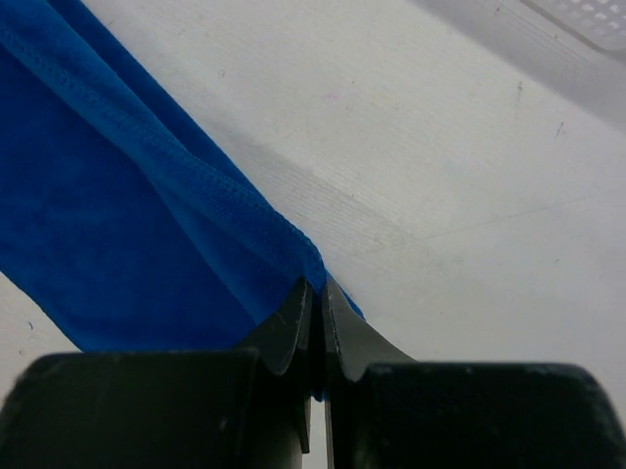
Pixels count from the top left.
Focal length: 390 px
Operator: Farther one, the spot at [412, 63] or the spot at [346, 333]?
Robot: The spot at [412, 63] is the farther one.
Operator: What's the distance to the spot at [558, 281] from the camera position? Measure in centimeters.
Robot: Somewhere near 28.0 centimeters.
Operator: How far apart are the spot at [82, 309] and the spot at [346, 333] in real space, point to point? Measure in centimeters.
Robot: Around 22.3 centimeters.
